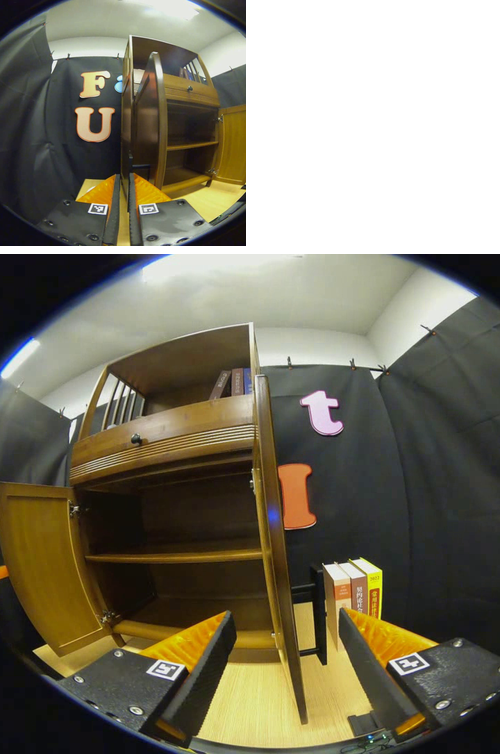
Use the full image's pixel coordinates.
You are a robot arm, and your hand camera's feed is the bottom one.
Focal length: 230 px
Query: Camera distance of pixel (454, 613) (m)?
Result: about 0.517 metres
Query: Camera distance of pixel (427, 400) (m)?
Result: about 0.668 metres
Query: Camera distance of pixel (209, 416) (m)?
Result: about 0.461 metres
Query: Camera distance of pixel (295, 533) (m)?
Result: about 0.970 metres
